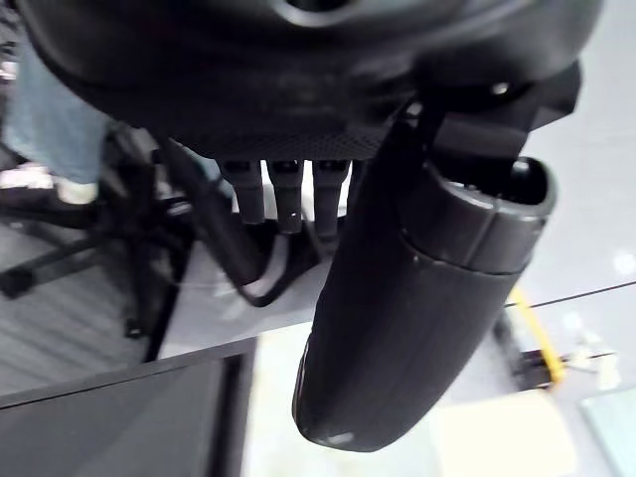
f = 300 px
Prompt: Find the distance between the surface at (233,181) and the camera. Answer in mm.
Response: 120 mm

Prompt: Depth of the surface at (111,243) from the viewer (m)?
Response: 0.891 m

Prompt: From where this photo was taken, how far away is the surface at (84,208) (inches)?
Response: 30.7 in

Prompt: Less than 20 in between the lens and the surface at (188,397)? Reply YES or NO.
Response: YES

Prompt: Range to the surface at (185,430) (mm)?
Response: 277 mm

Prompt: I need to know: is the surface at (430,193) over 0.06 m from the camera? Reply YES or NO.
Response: NO

